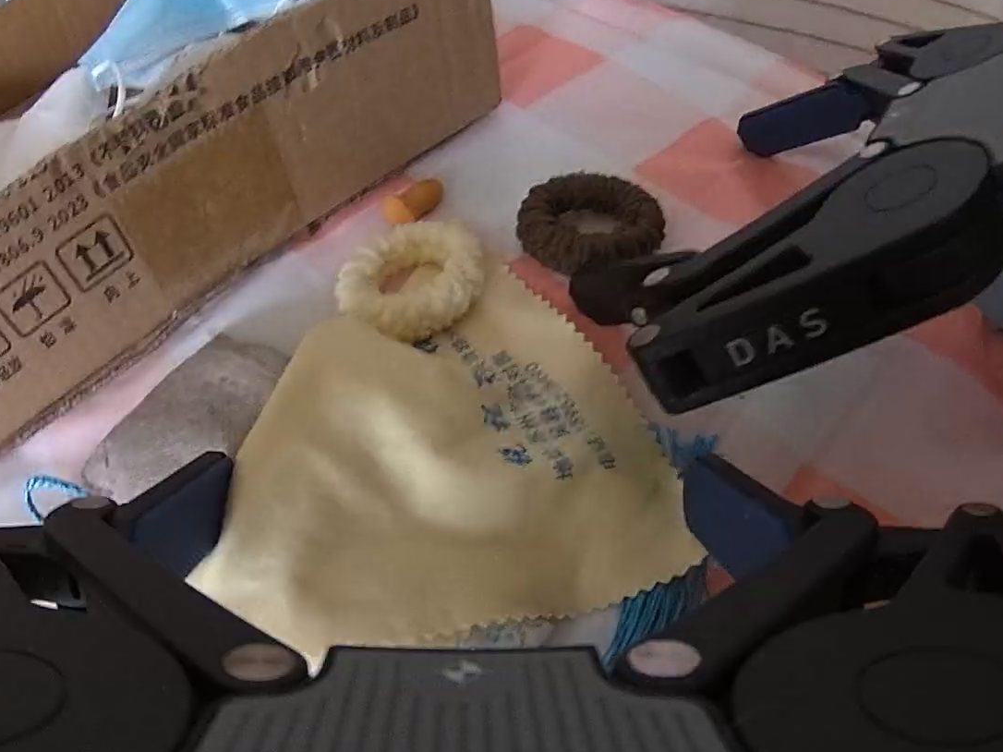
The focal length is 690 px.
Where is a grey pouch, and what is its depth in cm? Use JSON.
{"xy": [193, 406], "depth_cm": 17.4}
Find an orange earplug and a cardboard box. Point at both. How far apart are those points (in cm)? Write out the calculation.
Orange earplug: at (412, 203), depth ≈ 23.8 cm
Cardboard box: at (211, 194), depth ≈ 20.2 cm
Gap in the image plane ≈ 6.0 cm
Depth gap = 23.8 − 20.2 = 3.6 cm
Straight-line distance = √(gap in the image plane² + depth gap²) = √(6.0² + 3.6²) = 7.0 cm
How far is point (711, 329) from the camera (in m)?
0.13
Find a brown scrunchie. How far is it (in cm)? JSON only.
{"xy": [590, 222], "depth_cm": 22.6}
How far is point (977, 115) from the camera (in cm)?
11.9
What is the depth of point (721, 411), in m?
0.18
